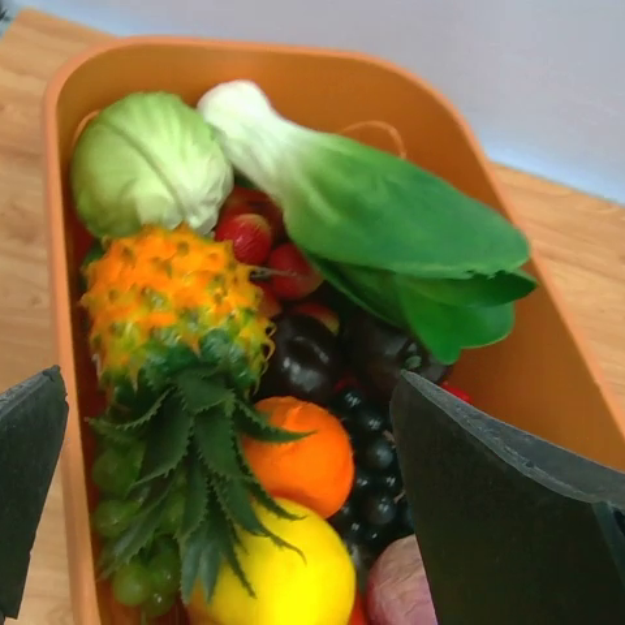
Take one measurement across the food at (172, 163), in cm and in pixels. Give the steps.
Physical size ≈ 9.2 cm
Endpoints: (71, 167), (227, 161)
Size in pixels = √((227 − 71)² + (167 − 161)²) = 156 px
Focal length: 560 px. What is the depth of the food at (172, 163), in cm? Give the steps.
Distance = focal length × physical size / size in pixels = 560 × 9.2 / 156 = 33.0 cm
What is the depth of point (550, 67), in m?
0.565
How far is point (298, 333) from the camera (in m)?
0.327
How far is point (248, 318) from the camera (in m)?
0.277
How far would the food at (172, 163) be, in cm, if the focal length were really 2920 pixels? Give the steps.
Distance = focal length × physical size / size in pixels = 2920 × 9.2 / 156 = 172.2 cm
